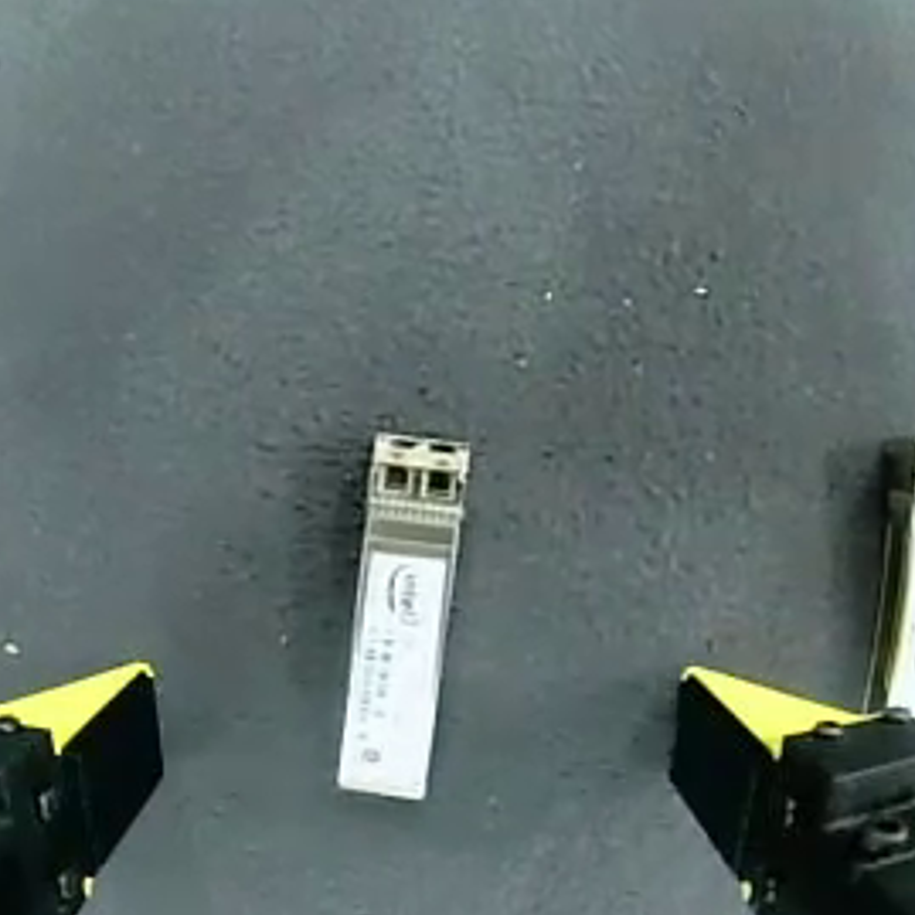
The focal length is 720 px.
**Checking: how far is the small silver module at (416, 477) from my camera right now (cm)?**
about 10.4cm

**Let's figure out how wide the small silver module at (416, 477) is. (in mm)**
about 13mm

